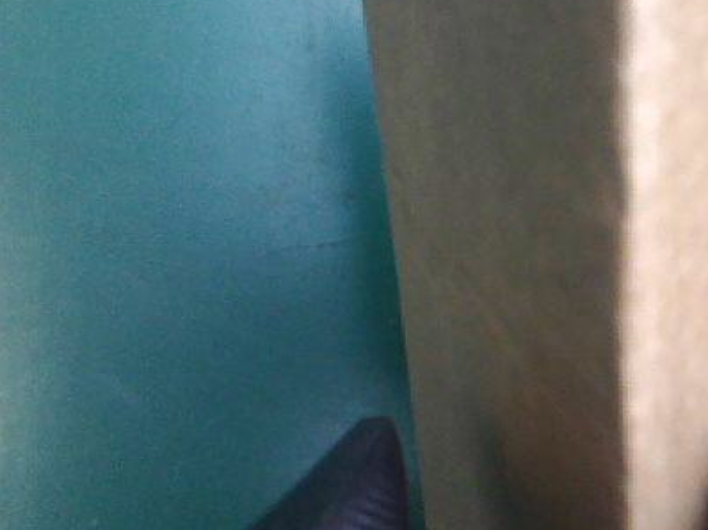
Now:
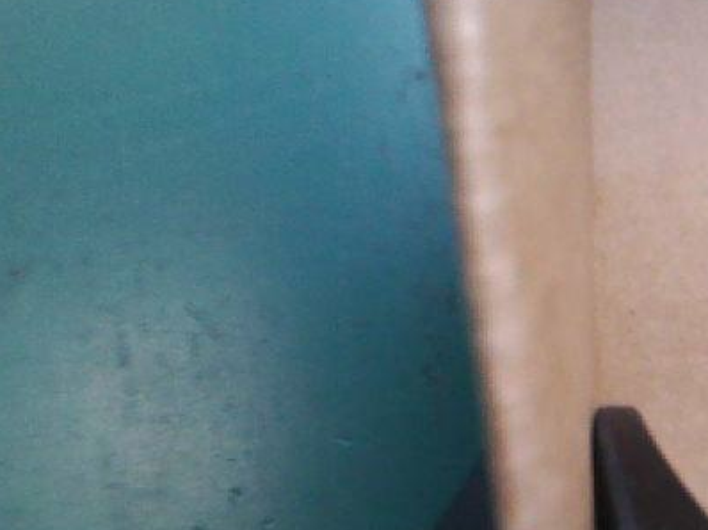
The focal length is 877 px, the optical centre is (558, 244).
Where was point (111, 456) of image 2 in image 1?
[273, 125]
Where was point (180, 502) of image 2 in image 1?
[322, 174]
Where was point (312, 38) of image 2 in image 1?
out of view
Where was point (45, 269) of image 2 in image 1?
out of view
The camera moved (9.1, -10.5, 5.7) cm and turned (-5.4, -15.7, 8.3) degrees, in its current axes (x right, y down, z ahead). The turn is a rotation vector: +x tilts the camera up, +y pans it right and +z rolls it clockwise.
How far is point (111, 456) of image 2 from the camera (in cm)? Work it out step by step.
Match in image 1: (273, 125)
Lens distortion: small
Corrected for the turn = (273, 125) rotated by (5.4, 15.7, -8.3) degrees = (501, 72)
Shift in x = 501 - 111 = 390 px
Pixels from centre = 501 - 558 = -57 px
Depth = (focal length * move right - pixels from centre * move ahead) / shift = (877 * 9.1 - (-57) * 5.7) / 390 = (7980.7 - (-324.9)) / 390 = 8305.6 / 390 = 21.3 cm
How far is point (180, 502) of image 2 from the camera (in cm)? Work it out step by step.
Match in image 1: (322, 174)
Lens distortion: small
Corrected for the turn = (322, 174) rotated by (5.4, 15.7, -8.3) degrees = (553, 111)
Shift in y = 111 - 502 = -391 px
Pixels from centre = 111 - 244 = -133 px
Depth = (focal length * move down - pixels from centre * move ahead) / shift = (877 * (-10.5) - (-133) * 5.7) / (-391) = (-9208.5 - (-758.1)) / (-391) = -8450.4 / (-391) = 21.6 cm
